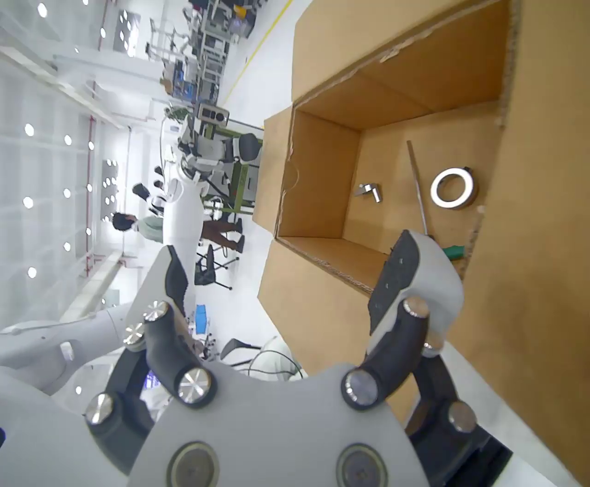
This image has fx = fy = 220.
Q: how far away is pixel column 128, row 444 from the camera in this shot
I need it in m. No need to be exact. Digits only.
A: 0.05
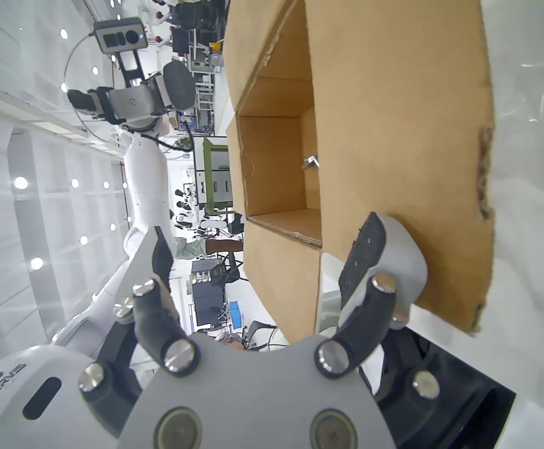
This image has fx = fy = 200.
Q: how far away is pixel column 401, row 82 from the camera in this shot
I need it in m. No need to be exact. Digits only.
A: 0.09
